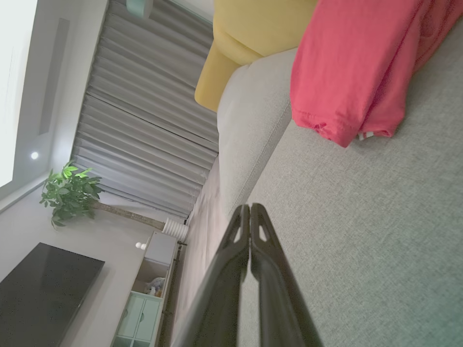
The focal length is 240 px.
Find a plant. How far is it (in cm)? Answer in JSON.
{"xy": [69, 193], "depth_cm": 293.7}
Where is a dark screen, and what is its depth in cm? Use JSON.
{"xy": [30, 293], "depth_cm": 204.6}
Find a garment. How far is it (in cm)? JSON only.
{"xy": [353, 67], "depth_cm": 19.3}
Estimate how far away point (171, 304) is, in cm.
266.4
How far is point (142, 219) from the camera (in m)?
3.51
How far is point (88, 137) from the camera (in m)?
3.54
